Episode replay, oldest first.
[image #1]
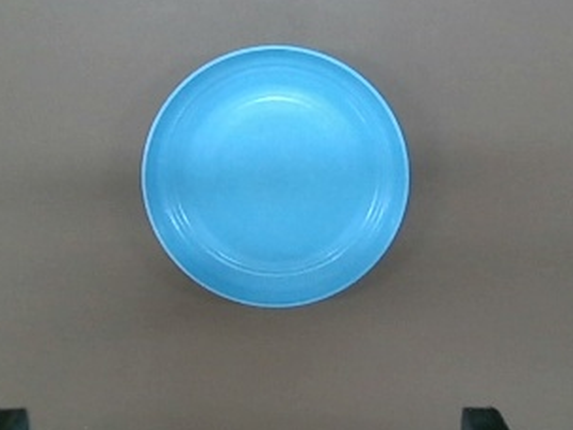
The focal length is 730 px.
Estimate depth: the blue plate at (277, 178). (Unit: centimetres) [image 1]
55.9
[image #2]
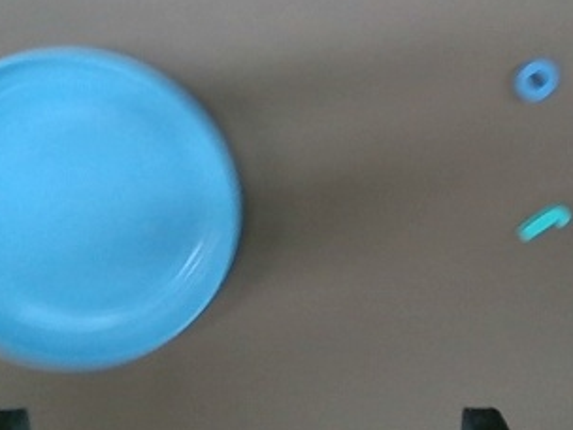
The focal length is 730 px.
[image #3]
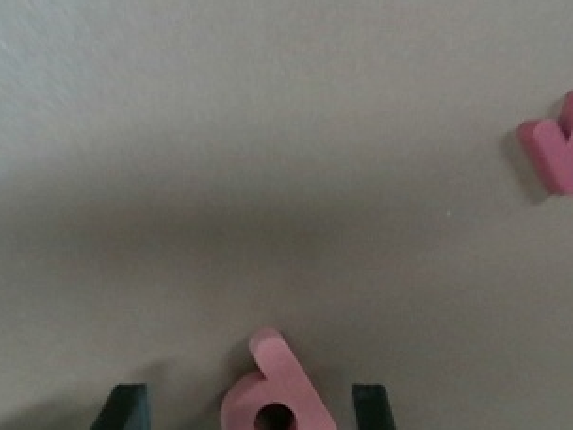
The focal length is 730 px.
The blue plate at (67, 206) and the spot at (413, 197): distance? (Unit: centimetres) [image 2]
22.1
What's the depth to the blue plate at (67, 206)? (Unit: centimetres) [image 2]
45.4
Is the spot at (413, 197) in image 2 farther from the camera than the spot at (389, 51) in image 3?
Yes
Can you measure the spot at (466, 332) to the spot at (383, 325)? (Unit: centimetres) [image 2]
6.0
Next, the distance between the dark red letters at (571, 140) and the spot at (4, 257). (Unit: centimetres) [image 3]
14.6
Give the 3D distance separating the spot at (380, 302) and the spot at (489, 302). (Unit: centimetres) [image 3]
3.2
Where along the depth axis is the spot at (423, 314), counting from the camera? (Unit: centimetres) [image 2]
50.7
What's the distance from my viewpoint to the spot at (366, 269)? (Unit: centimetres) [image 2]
49.3
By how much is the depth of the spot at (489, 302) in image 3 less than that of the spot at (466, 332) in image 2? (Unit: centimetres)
31.3
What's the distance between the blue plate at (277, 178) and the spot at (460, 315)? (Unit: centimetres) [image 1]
18.7
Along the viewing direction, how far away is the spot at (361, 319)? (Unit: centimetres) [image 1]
59.7
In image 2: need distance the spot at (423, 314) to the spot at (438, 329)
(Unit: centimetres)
1.6
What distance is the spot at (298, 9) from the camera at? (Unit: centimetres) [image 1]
53.4
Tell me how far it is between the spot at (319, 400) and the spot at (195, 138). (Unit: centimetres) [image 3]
7.2
